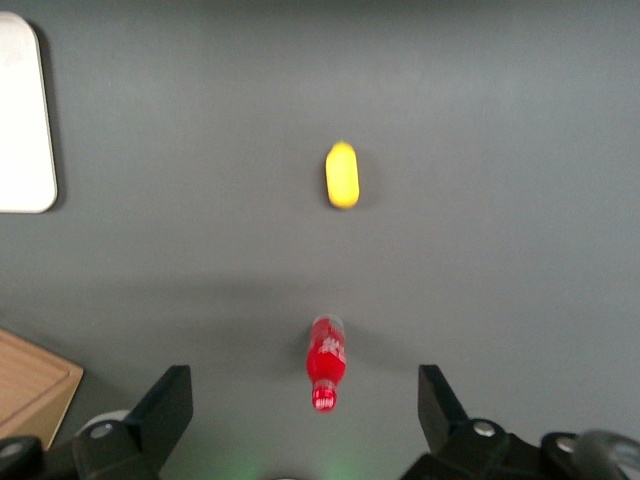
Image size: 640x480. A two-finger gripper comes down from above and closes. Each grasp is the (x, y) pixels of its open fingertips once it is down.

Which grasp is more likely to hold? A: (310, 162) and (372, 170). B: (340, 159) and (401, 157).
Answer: A

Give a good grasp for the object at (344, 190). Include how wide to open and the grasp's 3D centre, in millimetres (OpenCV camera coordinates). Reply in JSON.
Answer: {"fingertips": [[319, 177], [363, 174]], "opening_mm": 62, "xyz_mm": [24, -92, 549]}

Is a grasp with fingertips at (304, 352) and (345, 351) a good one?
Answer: No

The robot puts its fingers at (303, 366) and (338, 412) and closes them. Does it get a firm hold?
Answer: Yes

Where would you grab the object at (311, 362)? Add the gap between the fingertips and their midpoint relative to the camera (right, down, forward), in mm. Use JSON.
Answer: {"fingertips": [[304, 381], [344, 381]], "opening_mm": 47, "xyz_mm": [0, 165, 451]}

